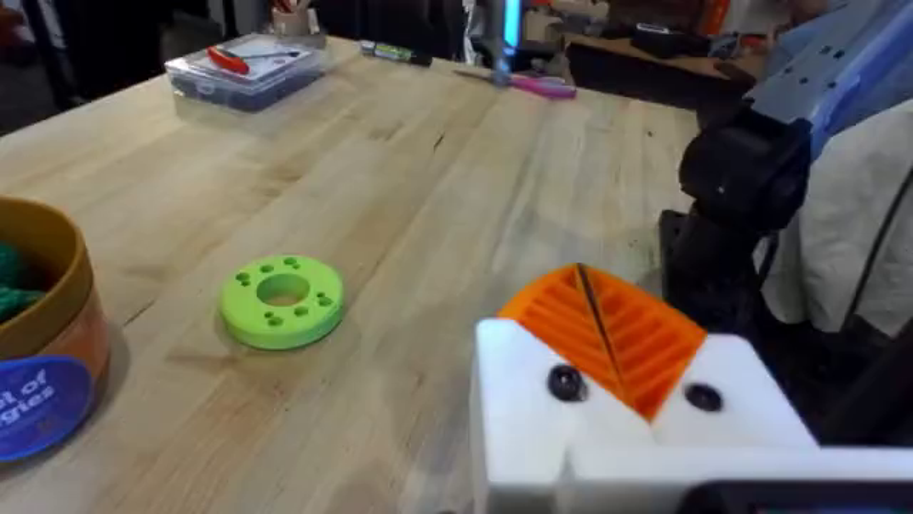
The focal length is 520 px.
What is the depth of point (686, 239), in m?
0.435
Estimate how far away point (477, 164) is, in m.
0.628
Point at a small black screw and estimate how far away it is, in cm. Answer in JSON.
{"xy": [565, 379], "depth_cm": 11.6}
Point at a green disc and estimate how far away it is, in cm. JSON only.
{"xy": [280, 301], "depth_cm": 39.7}
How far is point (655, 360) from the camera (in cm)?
12.4
